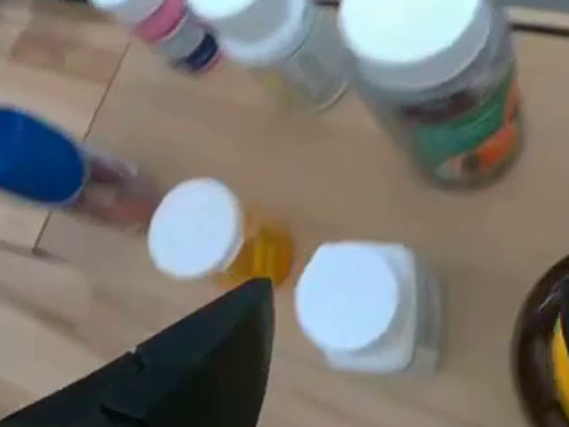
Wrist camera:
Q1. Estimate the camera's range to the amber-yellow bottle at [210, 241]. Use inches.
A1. About 9.9 inches

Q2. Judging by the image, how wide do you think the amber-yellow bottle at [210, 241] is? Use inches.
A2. About 1.5 inches

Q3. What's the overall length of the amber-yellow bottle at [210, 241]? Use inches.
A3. About 2.8 inches

